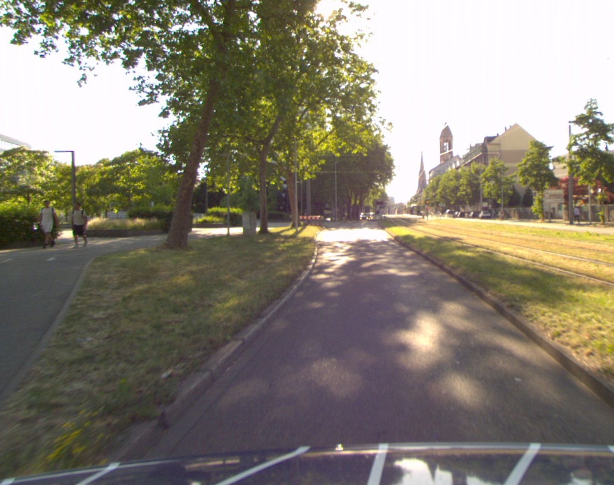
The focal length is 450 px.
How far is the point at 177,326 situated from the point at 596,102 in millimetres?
41106

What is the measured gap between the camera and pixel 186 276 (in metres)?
11.3

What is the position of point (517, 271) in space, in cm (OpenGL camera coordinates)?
(485, -67, -954)

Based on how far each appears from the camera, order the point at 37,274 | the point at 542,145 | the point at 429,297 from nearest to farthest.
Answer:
1. the point at 429,297
2. the point at 37,274
3. the point at 542,145

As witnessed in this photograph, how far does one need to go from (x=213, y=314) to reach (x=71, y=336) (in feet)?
6.04

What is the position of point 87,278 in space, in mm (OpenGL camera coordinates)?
(-4690, -778, -11087)

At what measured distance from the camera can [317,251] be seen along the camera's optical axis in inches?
760

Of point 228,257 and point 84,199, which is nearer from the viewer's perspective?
point 228,257

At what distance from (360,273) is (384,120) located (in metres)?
29.4

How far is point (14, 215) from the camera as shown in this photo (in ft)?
62.5

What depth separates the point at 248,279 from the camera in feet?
36.4

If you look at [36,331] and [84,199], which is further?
[84,199]

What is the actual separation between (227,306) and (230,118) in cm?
898

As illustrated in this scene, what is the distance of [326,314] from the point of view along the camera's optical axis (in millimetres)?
7738

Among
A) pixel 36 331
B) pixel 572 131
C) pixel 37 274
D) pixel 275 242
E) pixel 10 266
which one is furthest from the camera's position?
pixel 572 131

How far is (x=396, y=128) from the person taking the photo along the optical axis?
132 feet

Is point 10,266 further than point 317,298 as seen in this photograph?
Yes

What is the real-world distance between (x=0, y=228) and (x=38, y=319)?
1322 cm

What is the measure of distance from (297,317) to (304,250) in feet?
36.2

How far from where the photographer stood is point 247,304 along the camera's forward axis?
7.93 metres

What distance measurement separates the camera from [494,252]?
1378 cm

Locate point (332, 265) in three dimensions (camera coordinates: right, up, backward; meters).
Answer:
(0.98, -0.74, -14.64)

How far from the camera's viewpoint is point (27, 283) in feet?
35.0
